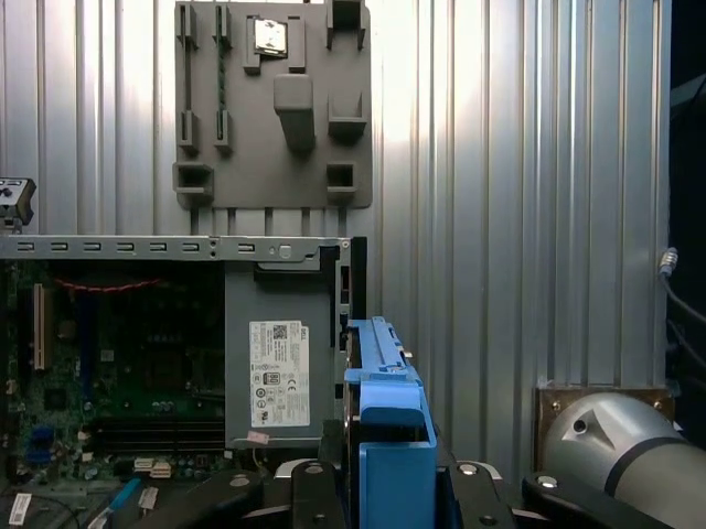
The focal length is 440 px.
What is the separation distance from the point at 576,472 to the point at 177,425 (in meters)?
0.411

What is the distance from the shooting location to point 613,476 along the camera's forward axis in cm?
39.4

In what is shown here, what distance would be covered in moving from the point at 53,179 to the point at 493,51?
495 millimetres

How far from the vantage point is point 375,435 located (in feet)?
0.401

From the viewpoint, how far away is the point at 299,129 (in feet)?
1.294

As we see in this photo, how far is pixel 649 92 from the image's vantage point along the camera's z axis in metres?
0.491

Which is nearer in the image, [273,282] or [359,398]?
[359,398]

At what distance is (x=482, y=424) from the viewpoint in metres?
0.487

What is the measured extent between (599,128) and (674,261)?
0.172 m

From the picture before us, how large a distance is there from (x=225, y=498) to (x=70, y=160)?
18.96 inches

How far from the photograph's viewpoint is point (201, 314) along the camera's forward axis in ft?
1.479

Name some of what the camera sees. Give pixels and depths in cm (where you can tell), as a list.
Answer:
- grey fixture plate (271,105)
- disk (381,380): 13.3 cm

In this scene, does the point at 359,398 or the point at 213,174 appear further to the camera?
the point at 213,174

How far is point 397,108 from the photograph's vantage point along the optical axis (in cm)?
47.5

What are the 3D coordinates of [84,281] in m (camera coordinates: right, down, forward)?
(-0.189, 0.008, 0.304)

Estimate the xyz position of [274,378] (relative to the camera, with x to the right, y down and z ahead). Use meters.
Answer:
(-0.057, 0.079, 0.317)

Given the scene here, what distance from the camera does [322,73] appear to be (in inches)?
18.25

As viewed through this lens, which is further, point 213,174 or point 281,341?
point 213,174
